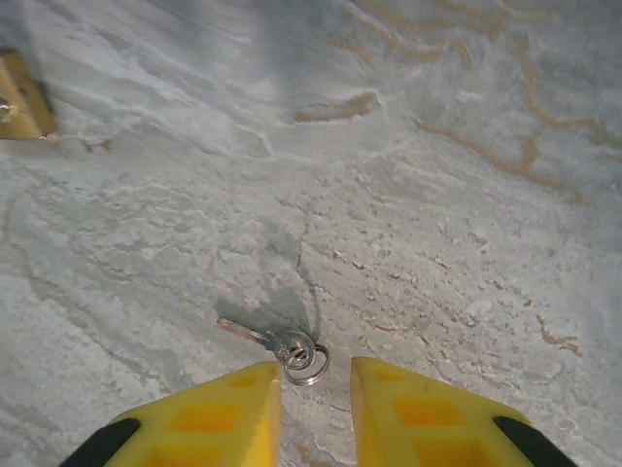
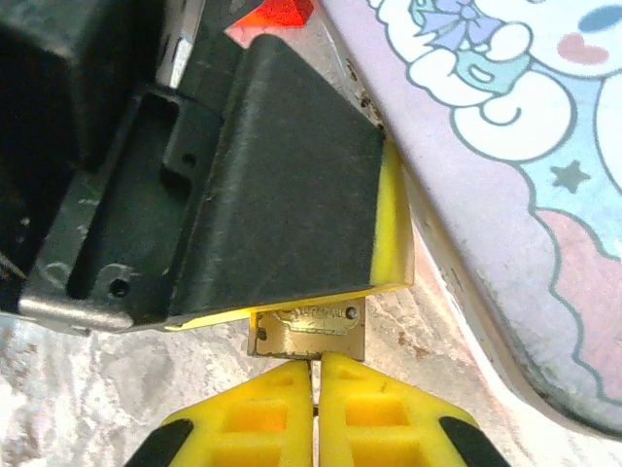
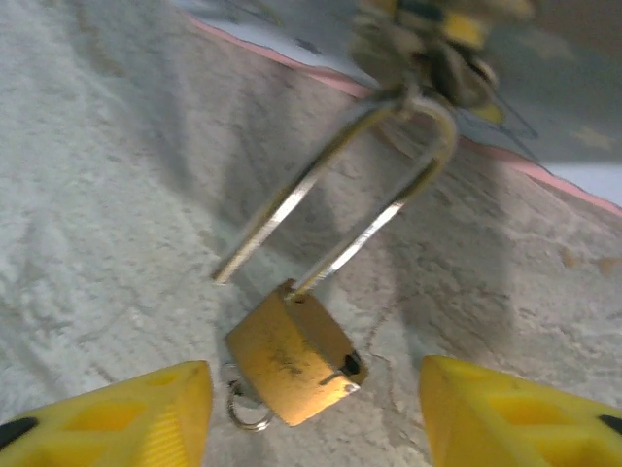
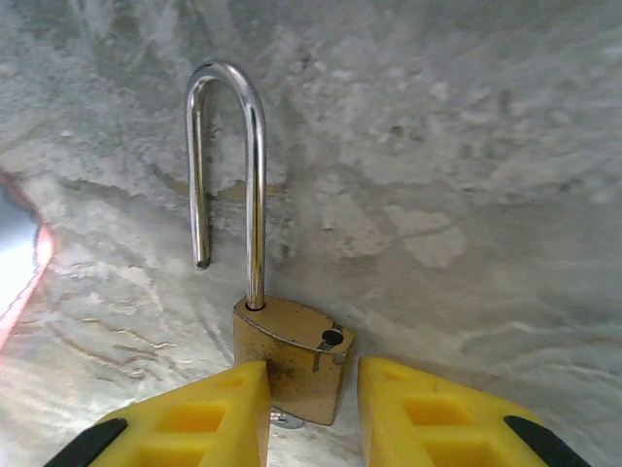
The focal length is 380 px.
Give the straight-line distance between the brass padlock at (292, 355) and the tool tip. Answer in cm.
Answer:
1.1 centimetres.
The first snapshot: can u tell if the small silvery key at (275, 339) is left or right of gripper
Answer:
Left.
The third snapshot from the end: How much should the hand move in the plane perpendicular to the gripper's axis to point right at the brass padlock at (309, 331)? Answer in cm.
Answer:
Left: 0.2 centimetres and up: 1.1 centimetres.
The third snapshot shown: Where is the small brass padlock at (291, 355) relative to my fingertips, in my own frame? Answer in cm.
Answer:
Left: 0.6 centimetres, up: 0.8 centimetres and back: 0.1 centimetres.
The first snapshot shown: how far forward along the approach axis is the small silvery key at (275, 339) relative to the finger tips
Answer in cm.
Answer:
2.9 centimetres.
